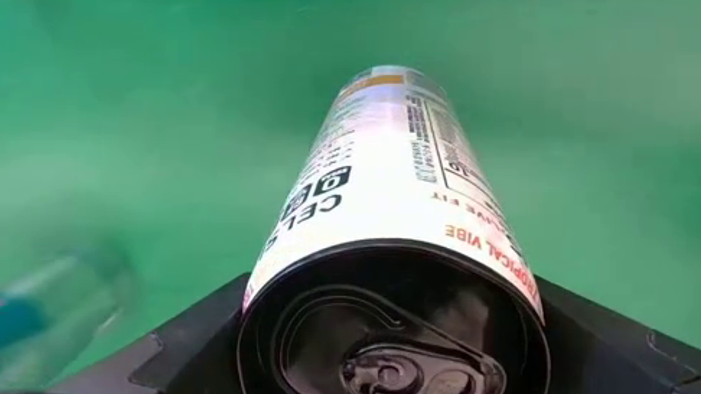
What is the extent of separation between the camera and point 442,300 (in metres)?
0.079

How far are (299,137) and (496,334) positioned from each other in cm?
18.6

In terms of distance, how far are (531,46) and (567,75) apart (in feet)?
0.074

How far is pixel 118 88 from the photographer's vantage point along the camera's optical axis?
254 millimetres

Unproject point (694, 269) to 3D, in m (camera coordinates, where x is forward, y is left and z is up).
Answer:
(0.243, -0.182, -0.038)

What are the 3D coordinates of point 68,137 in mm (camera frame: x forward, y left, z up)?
(265, 159, 33)

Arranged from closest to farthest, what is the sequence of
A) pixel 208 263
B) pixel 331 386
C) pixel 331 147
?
pixel 331 386 < pixel 331 147 < pixel 208 263

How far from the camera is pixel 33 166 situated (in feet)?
0.894

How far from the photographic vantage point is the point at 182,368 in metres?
0.063

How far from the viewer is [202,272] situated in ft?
0.914

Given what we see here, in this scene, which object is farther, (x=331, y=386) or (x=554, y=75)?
(x=554, y=75)

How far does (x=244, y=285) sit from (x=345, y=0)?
0.175m

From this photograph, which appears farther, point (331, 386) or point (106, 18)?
point (106, 18)

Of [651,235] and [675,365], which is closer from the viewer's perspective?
[675,365]

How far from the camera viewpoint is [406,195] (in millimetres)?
85

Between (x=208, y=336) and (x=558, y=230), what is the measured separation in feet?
0.717

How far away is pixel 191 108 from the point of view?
252mm

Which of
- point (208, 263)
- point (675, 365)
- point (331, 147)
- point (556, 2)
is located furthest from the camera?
point (208, 263)

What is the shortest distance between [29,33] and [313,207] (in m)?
0.247

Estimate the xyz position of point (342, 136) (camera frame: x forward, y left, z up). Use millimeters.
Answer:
(121, 2, 15)

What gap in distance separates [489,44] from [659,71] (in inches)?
3.16

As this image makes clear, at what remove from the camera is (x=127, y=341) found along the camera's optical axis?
29.9 centimetres

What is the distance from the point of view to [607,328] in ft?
0.242
